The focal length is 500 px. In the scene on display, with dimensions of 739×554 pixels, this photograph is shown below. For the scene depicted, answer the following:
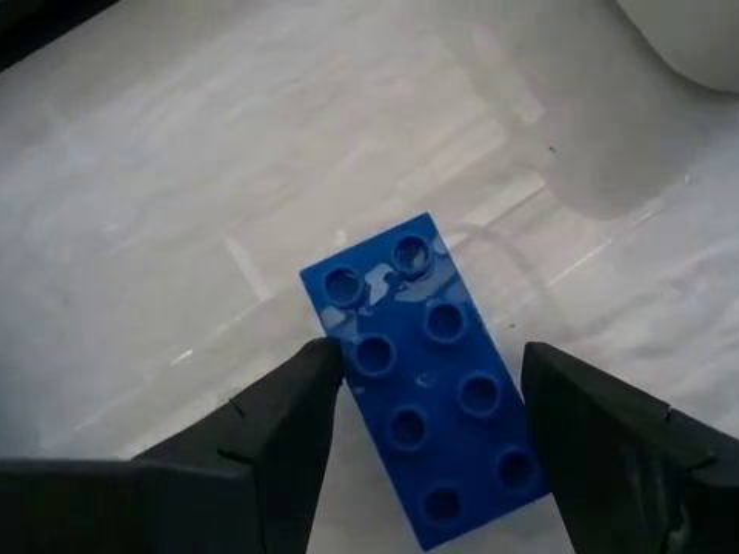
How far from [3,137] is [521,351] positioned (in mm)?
151

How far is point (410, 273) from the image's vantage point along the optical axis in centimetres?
10.5

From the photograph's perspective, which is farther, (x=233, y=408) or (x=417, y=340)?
(x=417, y=340)

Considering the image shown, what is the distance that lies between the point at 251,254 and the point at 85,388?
0.054 metres

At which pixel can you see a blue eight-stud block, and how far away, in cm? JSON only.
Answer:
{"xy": [428, 383], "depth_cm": 10.3}

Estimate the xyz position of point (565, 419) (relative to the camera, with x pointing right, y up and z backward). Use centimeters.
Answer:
(3.3, -2.4, -8.3)

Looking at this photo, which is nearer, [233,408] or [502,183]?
[233,408]

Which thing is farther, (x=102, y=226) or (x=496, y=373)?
(x=102, y=226)

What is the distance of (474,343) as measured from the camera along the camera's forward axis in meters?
0.104

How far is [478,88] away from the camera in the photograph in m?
0.133

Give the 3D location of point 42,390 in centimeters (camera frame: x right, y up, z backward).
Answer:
(-8.4, -2.9, -12.7)

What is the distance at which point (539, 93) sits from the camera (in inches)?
5.18

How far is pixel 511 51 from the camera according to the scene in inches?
5.27

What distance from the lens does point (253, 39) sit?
13.8 centimetres

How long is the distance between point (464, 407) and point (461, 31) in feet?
0.327

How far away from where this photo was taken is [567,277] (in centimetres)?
12.4

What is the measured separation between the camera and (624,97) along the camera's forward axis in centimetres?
13.0

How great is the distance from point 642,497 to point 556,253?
0.072 m
